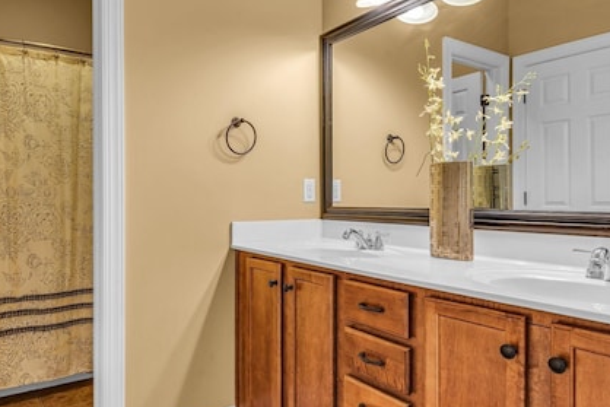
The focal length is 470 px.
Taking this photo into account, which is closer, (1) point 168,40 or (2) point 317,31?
(1) point 168,40

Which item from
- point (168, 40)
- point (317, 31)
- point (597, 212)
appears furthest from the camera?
point (317, 31)

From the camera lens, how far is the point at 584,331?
99 cm

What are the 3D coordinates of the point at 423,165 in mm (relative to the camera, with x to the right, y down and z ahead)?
(487, -159, 2008)

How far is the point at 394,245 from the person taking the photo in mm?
2101

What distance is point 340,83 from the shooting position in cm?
235

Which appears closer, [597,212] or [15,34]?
[597,212]

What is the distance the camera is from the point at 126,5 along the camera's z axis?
181 centimetres

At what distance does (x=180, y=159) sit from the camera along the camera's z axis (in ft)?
6.43

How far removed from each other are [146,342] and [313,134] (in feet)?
4.11

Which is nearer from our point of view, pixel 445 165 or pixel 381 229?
pixel 445 165

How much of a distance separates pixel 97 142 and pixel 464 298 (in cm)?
141

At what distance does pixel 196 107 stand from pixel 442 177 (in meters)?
1.04

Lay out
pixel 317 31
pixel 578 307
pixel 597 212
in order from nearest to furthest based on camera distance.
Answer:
pixel 578 307 < pixel 597 212 < pixel 317 31

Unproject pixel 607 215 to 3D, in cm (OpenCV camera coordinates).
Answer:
(88, 3, 146)

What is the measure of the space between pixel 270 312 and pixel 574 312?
44.5 inches

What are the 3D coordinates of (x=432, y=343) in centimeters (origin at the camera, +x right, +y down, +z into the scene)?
(33, 36, 126)

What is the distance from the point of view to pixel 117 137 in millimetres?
1774

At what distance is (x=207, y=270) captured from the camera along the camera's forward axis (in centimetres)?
206

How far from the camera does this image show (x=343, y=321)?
1.54 m

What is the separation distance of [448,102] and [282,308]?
1026 mm

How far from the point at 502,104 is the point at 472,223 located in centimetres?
43

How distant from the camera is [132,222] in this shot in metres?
1.84
